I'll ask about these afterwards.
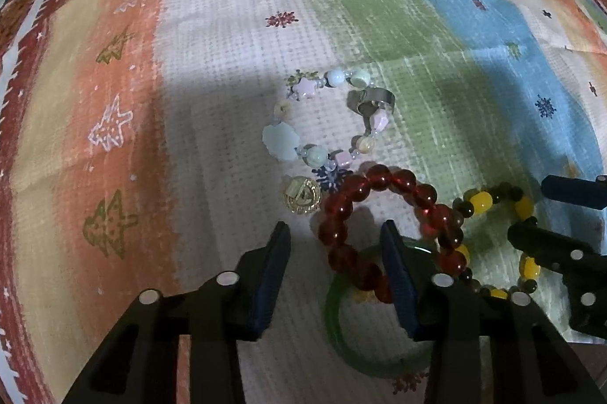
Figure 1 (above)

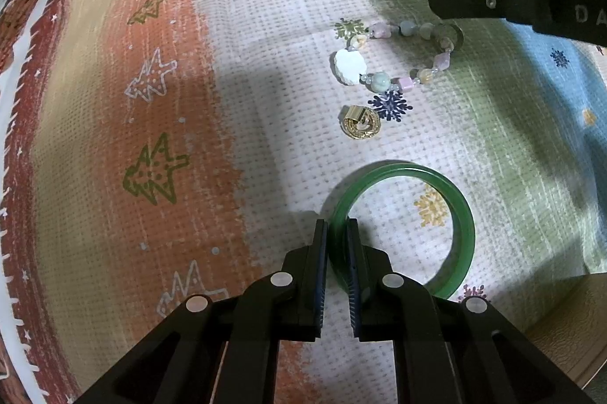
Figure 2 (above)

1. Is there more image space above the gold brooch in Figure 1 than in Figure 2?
Yes.
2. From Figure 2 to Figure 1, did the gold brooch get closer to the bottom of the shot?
Yes.
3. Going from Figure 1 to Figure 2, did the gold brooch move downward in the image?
No.
